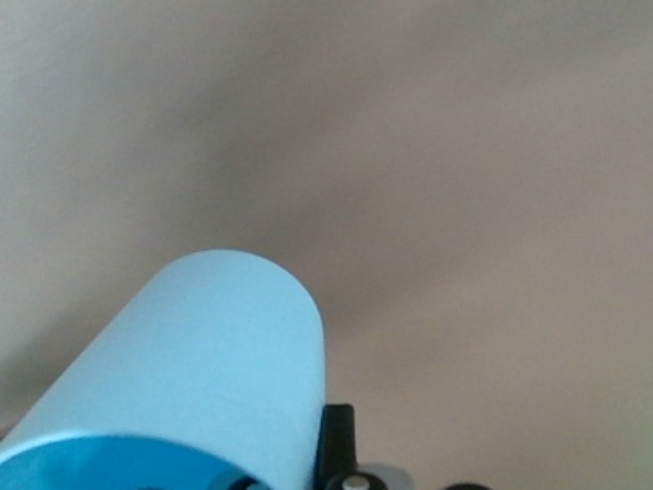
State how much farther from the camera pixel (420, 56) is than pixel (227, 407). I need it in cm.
15.7 centimeters
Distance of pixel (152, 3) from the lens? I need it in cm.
27.8 centimeters
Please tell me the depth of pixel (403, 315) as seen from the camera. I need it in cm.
38.7 centimeters
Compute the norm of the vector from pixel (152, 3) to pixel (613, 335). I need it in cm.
33.3 centimeters
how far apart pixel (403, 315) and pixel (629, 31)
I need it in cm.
20.5 centimeters
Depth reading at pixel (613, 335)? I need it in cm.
39.1 centimeters
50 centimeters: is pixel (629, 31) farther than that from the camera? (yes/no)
no
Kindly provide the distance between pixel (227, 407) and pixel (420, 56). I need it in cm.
20.9 centimeters
